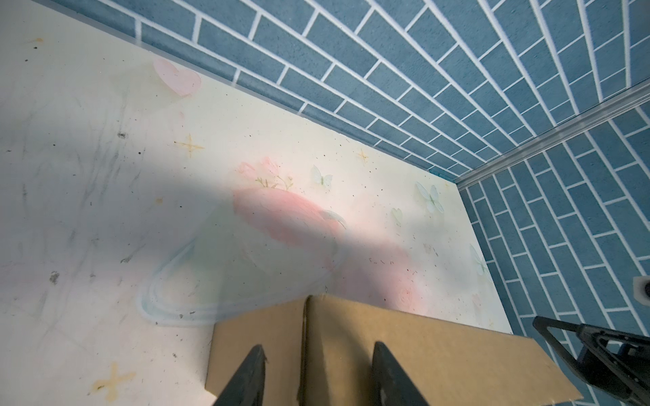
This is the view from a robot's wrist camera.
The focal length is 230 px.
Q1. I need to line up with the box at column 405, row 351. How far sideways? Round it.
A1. Right 5 centimetres

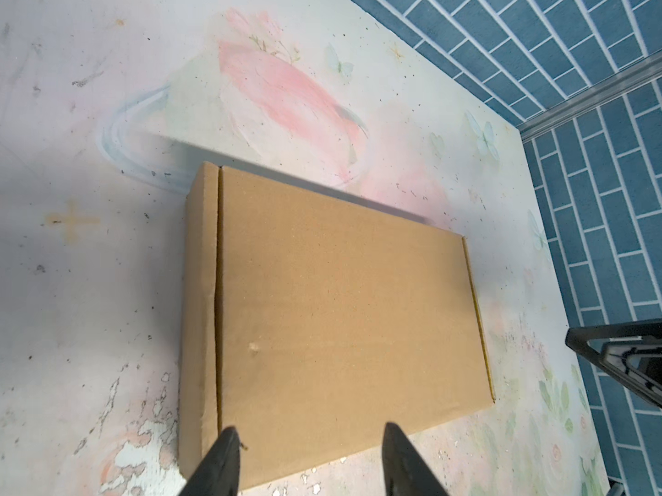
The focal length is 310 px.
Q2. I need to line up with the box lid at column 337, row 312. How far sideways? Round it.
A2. Right 2 centimetres

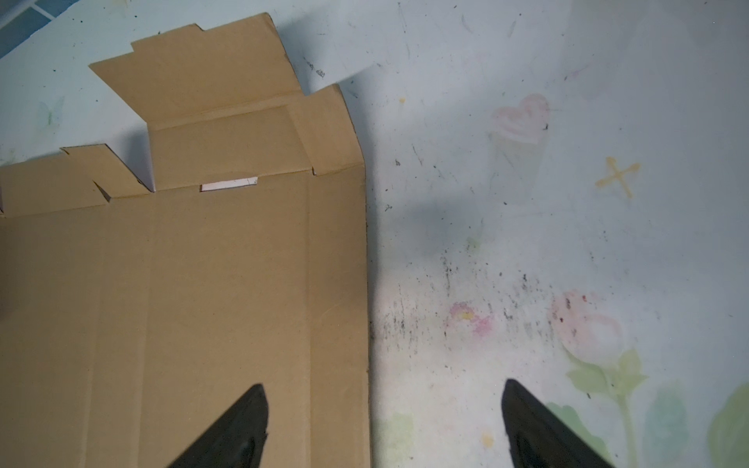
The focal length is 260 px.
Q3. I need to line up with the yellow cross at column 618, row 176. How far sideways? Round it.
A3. Right 15 centimetres

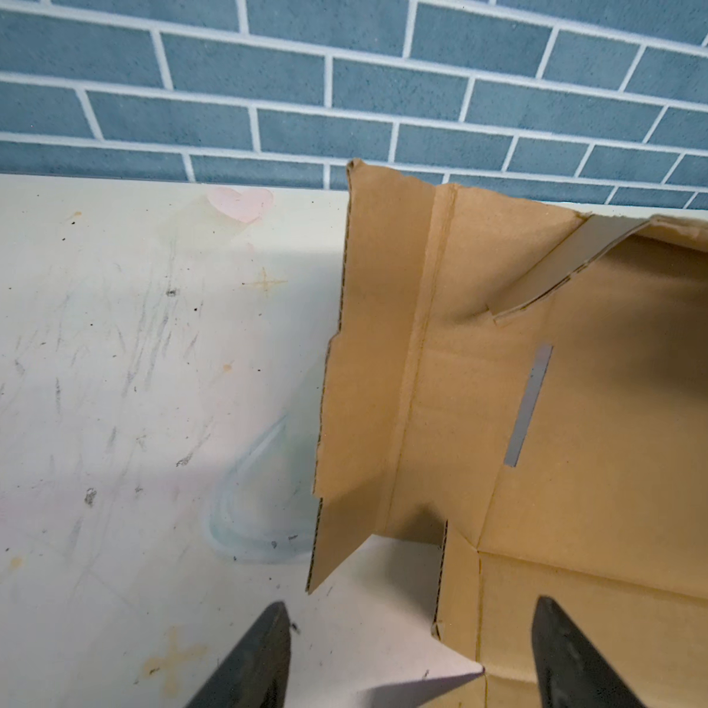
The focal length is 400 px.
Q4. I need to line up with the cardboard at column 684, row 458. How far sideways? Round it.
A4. Right 13 centimetres

